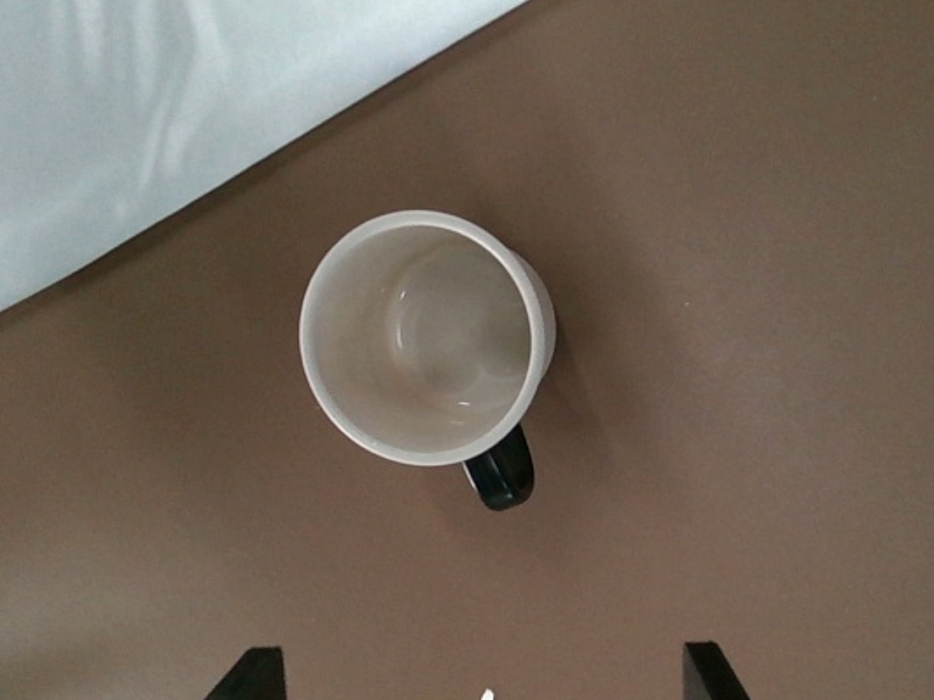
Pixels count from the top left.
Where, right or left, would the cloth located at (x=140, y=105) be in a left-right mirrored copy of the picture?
right

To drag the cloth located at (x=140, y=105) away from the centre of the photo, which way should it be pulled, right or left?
left

